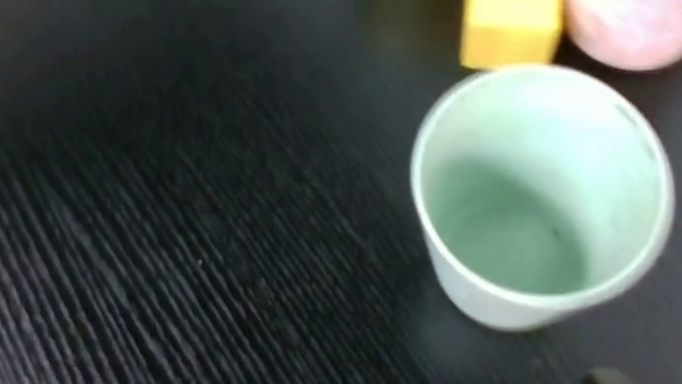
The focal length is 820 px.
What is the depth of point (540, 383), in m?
0.325
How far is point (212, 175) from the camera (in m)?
0.365
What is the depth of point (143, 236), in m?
0.355
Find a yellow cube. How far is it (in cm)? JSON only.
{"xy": [513, 11], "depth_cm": 35.8}
